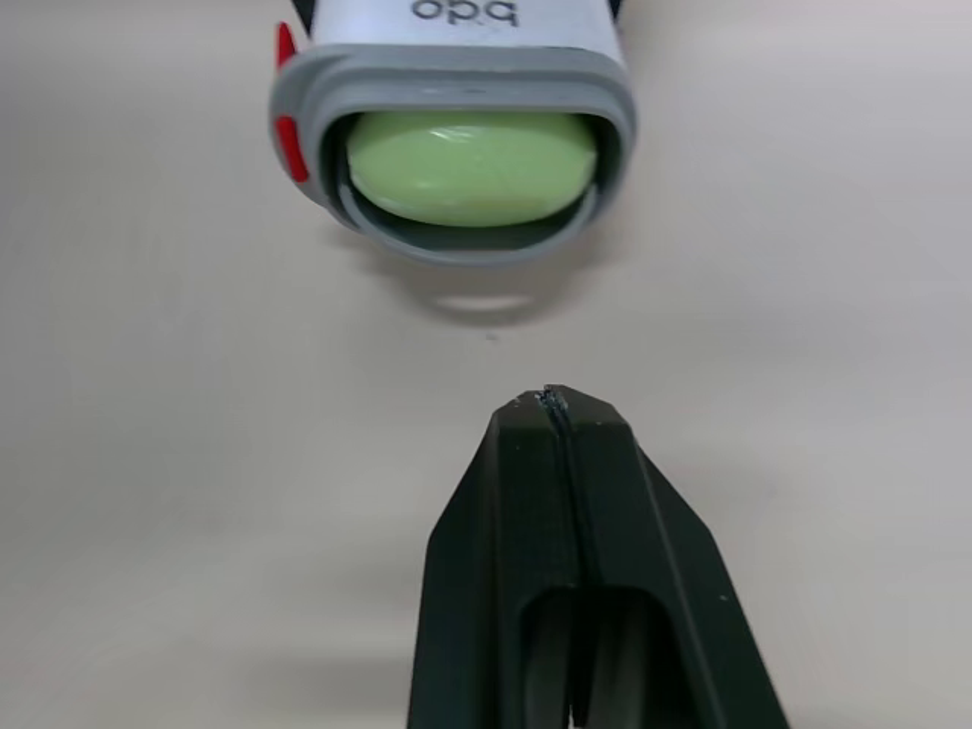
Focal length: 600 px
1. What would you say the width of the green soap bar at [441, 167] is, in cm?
approx. 2.0cm
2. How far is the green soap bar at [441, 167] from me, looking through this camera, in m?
approx. 0.103m
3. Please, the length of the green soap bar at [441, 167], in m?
approx. 0.044m
